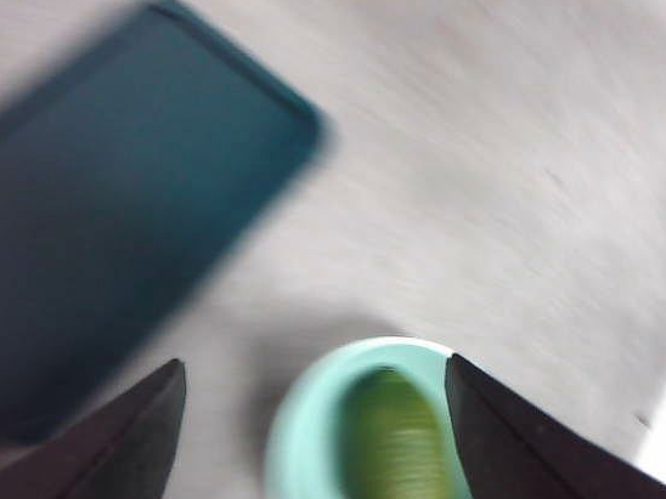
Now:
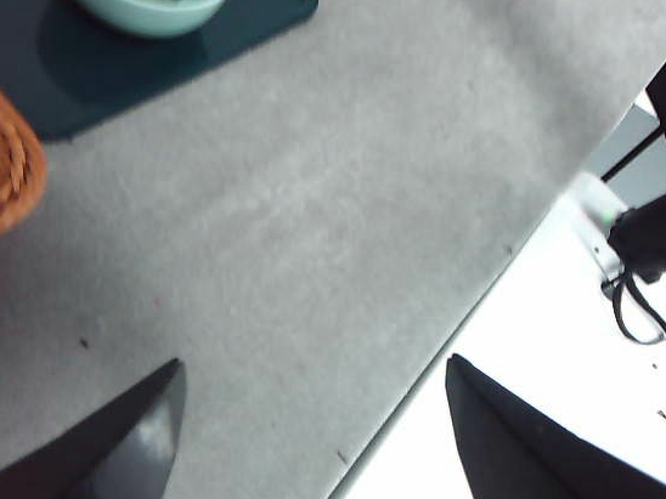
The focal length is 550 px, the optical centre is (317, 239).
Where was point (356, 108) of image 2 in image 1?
[402, 263]
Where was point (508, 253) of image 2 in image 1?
[640, 420]
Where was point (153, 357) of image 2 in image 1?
out of view
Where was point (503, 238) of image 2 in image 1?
[630, 399]
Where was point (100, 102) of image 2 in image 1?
[81, 372]
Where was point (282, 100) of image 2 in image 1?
[305, 284]
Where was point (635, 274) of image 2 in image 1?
out of view
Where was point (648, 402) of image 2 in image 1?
out of view
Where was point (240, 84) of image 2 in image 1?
[249, 280]
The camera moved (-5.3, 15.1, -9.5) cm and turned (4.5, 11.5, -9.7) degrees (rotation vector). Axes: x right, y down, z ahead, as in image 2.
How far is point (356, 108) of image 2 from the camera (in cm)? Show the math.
Same point in image 1: (402, 263)
Lens distortion: small
Without the rotation = (402, 263) rotated by (-4.5, -11.5, 9.7) degrees = (283, 311)
Disparity in y = 311 − 108 = 203 px
Pixels from centre = 311 − 239 = 72 px
Depth = (focal length × move down − pixels from centre × move ahead) / disparity = (550 × 15.1 − 72 × (-9.5)) / 203 = (8305 − (-684)) / 203 = 8989 / 203 = 44.3 cm
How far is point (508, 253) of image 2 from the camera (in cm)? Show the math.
Same point in image 1: (640, 420)
Lens distortion: small
Without the rotation = (640, 420) rotated by (-4.5, -11.5, 9.7) degrees = (478, 492)
Disparity in y = 492 − 253 = 239 px
Pixels from centre = 492 − 239 = 253 px
Depth = (focal length × move down − pixels from centre × move ahead) / disparity = (550 × 15.1 − 253 × (-9.5)) / 239 = (8305 − (-2403.5)) / 239 = 10708.5 / 239 = 44.8 cm
